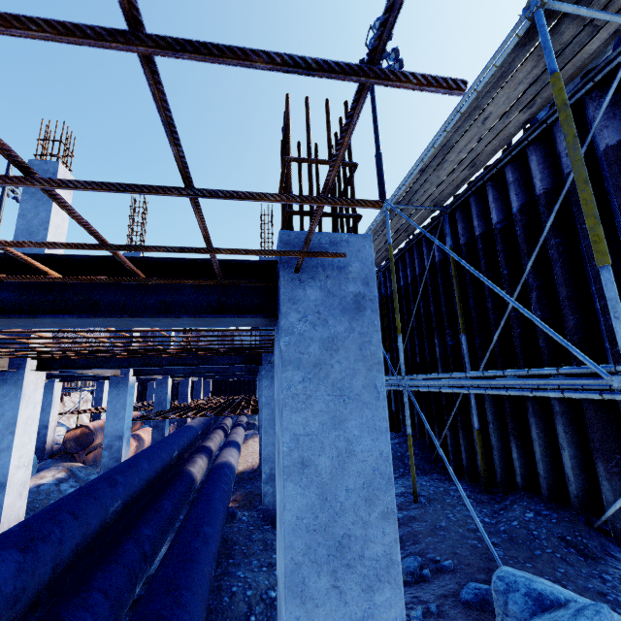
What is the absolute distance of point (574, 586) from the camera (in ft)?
11.0

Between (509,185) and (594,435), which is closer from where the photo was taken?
(594,435)

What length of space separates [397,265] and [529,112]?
5852 millimetres

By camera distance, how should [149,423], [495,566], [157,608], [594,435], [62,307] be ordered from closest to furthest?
[62,307] → [157,608] → [495,566] → [594,435] → [149,423]

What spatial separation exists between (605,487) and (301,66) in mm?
5984

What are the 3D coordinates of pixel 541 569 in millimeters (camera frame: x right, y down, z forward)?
(2718, 3037, 3646)

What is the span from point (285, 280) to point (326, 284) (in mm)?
249

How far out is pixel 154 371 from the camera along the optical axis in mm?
11062

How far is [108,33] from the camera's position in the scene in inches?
21.2

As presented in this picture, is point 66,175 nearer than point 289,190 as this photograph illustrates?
No

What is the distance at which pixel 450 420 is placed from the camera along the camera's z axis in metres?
7.30

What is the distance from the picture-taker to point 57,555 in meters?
2.93

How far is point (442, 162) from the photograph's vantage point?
5883 mm

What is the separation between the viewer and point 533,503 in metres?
4.95

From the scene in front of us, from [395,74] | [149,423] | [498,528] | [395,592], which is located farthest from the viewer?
[149,423]

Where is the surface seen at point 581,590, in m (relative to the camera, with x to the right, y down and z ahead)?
(2.87, 2.96, 3.28)

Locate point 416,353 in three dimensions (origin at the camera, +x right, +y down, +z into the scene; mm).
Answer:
(3160, 1284, 9234)

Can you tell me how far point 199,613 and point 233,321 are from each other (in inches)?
119

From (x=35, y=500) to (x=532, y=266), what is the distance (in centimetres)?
1428

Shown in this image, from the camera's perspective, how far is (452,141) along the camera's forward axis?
211 inches

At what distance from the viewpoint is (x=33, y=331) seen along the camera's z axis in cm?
322

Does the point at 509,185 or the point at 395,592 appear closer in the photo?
the point at 395,592

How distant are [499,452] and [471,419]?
0.99m
